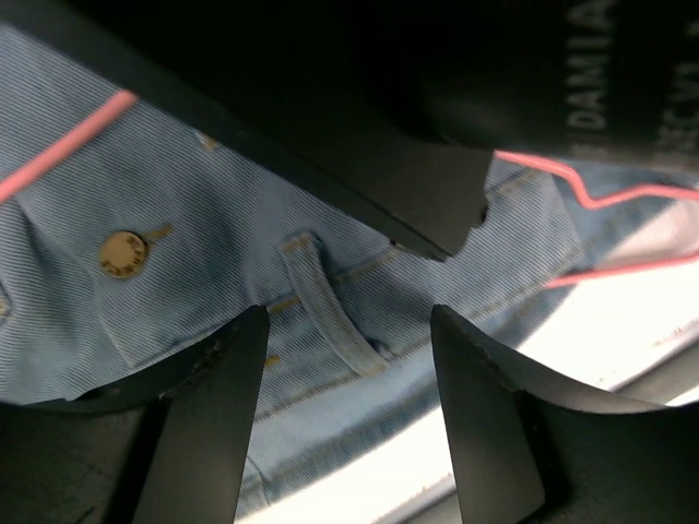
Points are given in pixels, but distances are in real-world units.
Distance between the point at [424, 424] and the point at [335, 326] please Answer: 85 mm
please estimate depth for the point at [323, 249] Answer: 156 mm
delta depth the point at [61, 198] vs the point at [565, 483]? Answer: 76 mm
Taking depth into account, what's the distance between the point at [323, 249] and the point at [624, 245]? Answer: 137 mm
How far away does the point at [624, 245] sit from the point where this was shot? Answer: 189 mm
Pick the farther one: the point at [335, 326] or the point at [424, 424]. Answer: The point at [424, 424]
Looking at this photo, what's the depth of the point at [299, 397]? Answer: 167 mm
